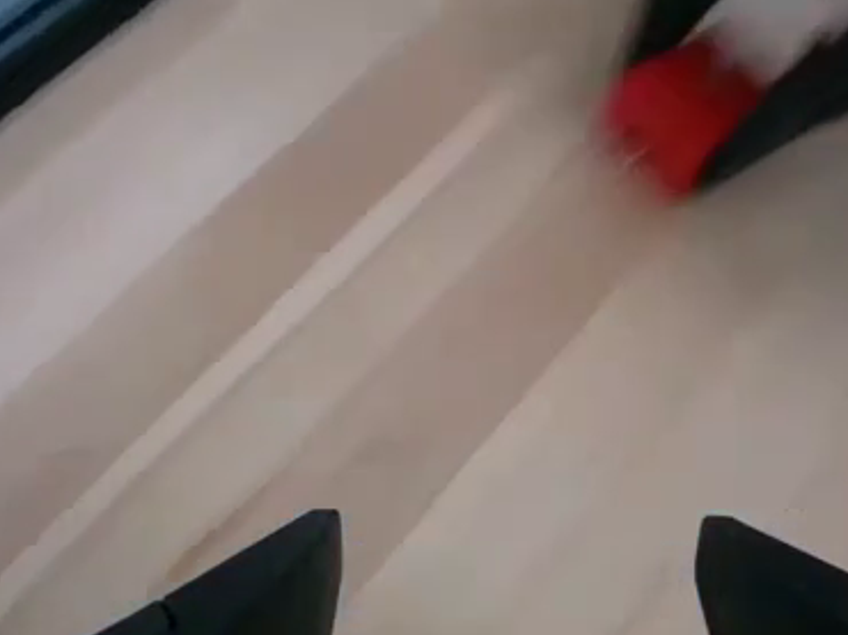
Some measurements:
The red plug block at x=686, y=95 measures 0.050 m across.
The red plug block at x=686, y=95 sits 0.278 m from the camera.
